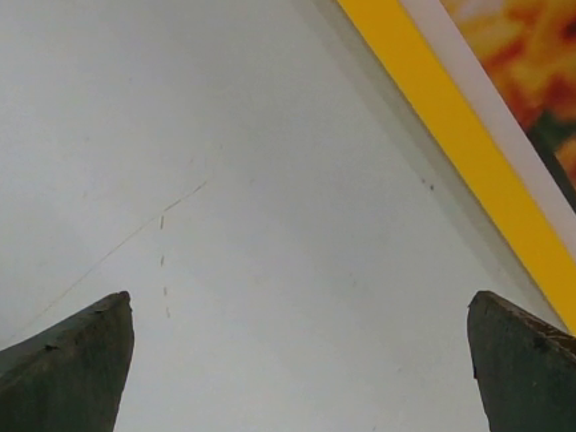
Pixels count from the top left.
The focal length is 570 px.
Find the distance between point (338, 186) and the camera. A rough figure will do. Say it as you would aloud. twenty-eight centimetres
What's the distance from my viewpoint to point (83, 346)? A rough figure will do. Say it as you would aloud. twelve centimetres
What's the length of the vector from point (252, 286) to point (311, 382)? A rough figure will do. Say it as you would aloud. six centimetres
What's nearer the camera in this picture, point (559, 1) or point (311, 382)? point (559, 1)
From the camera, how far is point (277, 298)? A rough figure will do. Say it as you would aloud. twenty-nine centimetres
